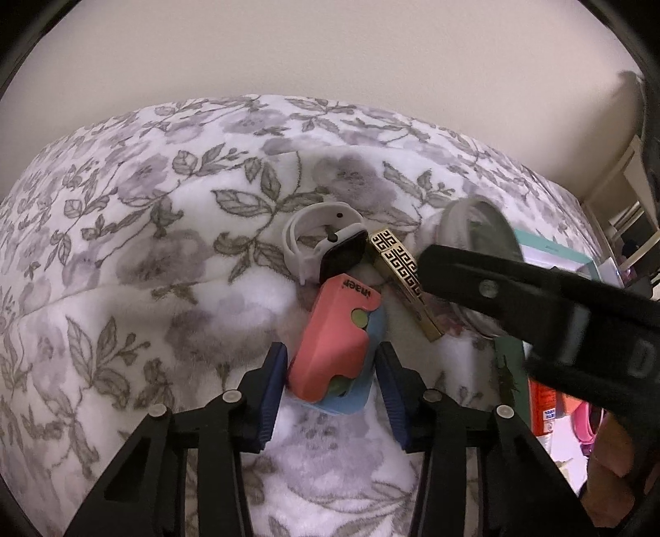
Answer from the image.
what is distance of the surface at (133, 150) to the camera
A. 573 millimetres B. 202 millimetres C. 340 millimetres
B
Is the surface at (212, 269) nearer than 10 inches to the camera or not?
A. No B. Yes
B
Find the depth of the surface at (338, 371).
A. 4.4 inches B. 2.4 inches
A
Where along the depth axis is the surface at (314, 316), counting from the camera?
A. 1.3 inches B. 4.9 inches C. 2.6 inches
B
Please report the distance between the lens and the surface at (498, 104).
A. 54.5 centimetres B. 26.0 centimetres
B
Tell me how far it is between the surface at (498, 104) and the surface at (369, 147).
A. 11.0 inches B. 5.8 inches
A
